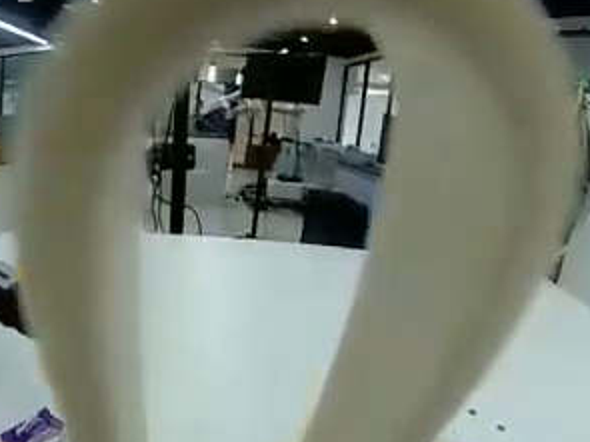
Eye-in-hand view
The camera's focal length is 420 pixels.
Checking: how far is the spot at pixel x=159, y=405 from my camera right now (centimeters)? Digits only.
27.7
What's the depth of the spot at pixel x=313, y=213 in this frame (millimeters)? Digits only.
2908
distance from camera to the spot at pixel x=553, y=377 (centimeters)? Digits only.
43.7
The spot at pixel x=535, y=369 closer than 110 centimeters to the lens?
yes
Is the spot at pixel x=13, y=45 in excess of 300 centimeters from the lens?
yes
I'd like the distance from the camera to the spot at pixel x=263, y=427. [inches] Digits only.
10.9
